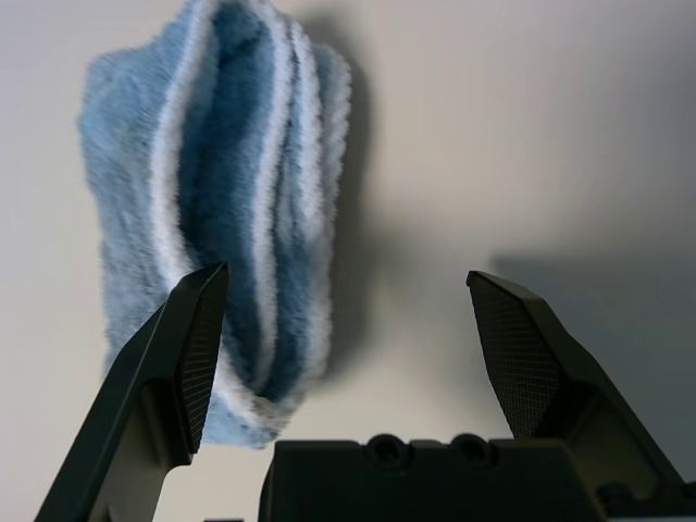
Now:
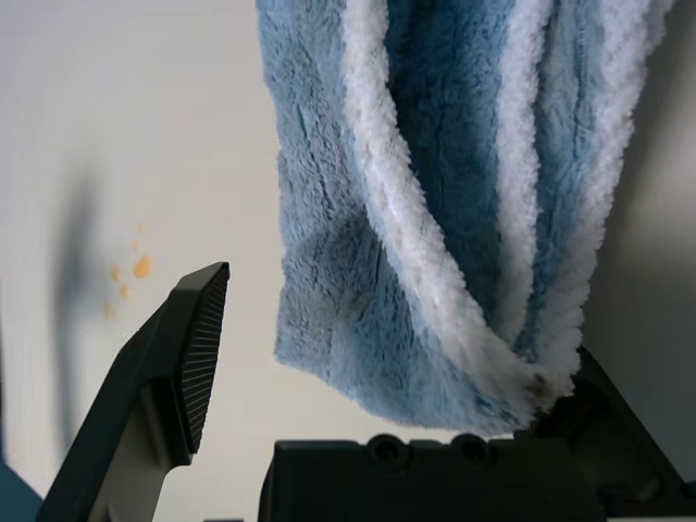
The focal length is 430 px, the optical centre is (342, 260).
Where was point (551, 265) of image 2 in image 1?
[291, 329]
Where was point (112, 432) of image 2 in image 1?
on the gripper
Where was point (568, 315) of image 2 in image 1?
[298, 358]
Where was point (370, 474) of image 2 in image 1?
on the gripper
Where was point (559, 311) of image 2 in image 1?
[294, 355]
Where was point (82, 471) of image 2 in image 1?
on the gripper
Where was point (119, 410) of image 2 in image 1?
on the gripper
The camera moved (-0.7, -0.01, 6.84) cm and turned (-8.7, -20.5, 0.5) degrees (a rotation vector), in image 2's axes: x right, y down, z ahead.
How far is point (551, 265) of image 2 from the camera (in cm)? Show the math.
Match in image 1: (291, 329)
Lens distortion: small
Corrected for the turn = (291, 329) rotated by (8.7, 20.5, -0.5) degrees = (447, 263)
Parallax in x = 447 - 551 = -104 px
Pixels from centre = 447 - 342 = 105 px
Depth = (focal length * move right - pixels from centre * move ahead) / parallax = (430 * (-0.7) - 105 * 6.84) / (-104) = (-301 - 718.2) / (-104) = -1019.2 / (-104) = 9.8 cm
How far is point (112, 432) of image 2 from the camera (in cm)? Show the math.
Match in image 1: it moves with the camera, so can't triangulate
Estimated depth ≈ 6.8 cm
